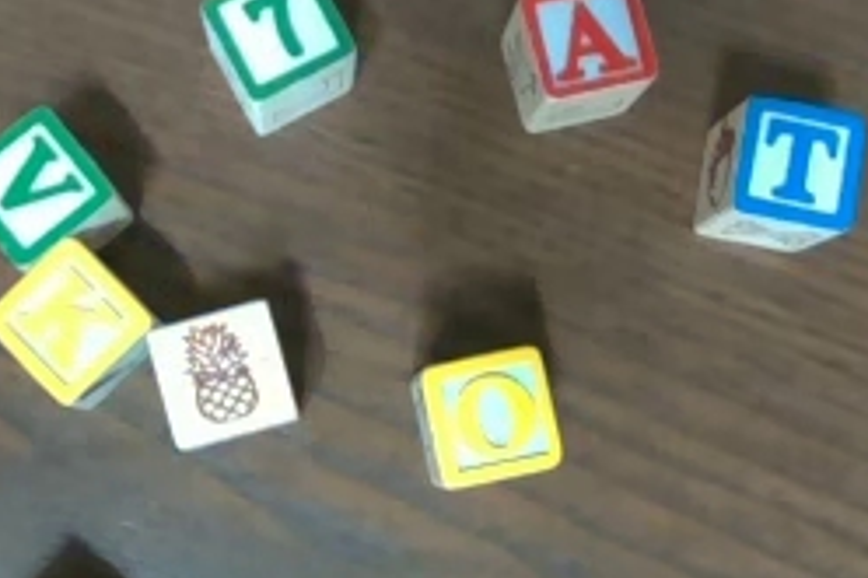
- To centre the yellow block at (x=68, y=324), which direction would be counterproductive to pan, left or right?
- Right.
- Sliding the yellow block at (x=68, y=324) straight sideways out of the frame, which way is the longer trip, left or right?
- Right.
